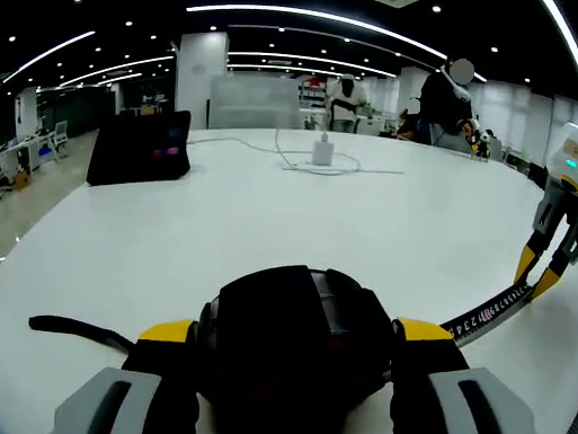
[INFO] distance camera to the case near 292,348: 6.3 cm
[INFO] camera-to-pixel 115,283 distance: 17.4 cm
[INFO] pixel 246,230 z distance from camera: 27.8 cm
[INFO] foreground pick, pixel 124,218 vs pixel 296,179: pixel 124,218
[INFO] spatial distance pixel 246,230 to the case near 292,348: 22.2 cm
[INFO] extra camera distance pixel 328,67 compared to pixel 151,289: 493.2 cm
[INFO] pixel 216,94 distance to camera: 105.4 cm
